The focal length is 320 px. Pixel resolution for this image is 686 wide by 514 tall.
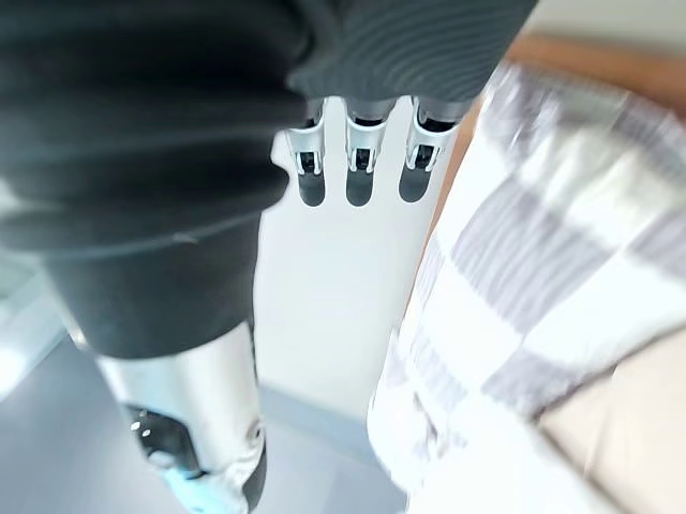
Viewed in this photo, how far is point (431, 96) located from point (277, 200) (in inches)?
1.94

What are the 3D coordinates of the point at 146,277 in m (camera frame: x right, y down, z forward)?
(-0.036, 0.002, 0.061)

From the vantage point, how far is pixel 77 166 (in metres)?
0.048

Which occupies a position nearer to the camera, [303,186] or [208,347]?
[208,347]

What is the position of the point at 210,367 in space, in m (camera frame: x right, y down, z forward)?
(-0.029, 0.023, 0.075)

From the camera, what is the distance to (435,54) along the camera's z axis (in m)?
0.068

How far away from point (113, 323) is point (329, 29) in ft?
0.226

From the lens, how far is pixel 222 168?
0.059m

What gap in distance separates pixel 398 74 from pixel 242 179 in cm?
4.3

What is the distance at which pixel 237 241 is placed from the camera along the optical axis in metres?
0.070

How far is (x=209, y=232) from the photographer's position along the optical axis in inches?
2.50

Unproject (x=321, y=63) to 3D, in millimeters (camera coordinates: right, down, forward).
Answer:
(-3, -41, 64)

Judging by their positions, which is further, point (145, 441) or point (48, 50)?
point (145, 441)

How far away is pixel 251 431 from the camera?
0.090m

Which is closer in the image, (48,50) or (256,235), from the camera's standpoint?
(48,50)

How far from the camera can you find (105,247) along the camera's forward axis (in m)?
0.054

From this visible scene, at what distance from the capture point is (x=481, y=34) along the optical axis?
0.065 meters

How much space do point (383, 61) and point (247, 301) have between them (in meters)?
0.061

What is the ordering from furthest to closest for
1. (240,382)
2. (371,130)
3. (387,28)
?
(371,130)
(240,382)
(387,28)

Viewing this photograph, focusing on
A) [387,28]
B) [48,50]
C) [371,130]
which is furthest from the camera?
[371,130]

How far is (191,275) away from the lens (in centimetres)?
6.5
